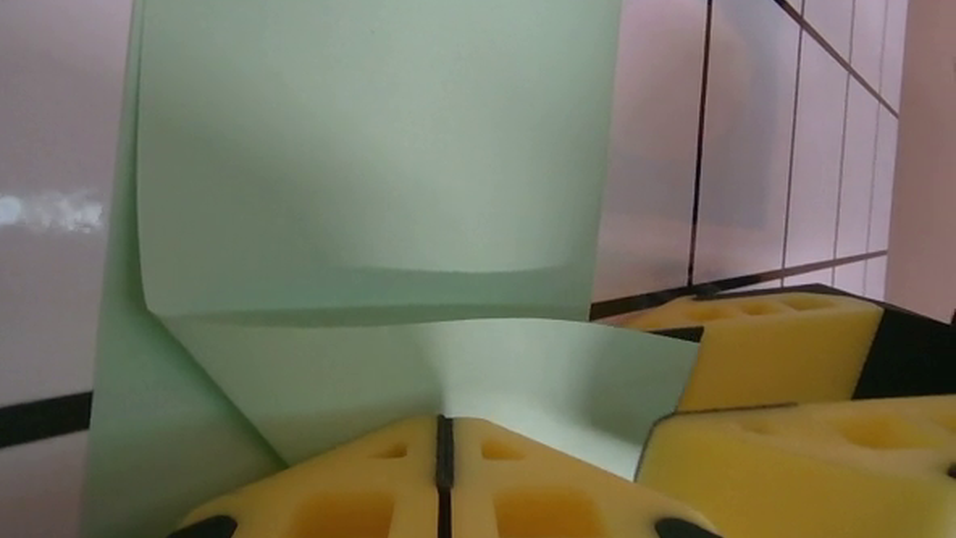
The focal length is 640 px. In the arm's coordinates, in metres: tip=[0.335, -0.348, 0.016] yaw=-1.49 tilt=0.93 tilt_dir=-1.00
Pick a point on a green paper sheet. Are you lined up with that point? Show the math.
Green paper sheet: at (365, 130)
Where the gripper would land if lowered straight down: (408, 434)
Offset right in the image ≈ -0.008 m
Offset up in the image ≈ 0.047 m
Image right, in the arm's axes = (cos(yaw), sin(yaw)) = (cos(-1.49), sin(-1.49)) = (0.081, -0.997)
Image up, in the arm's axes = (-sin(yaw), cos(yaw)) = (0.997, 0.081)
Move = offset right × image right + offset up × image up = -0.008 × (0.081, -0.997) + 0.047 × (0.997, 0.081) = (0.046, 0.012) m
New position = tip + move = (0.335, -0.348) + (0.046, 0.012) = (0.381, -0.336) m
Distance to move = √(0.046² + 0.012²) = 0.048 m
Lined up (within 0.02 m)? 0.048 ≥ 0.02, so no
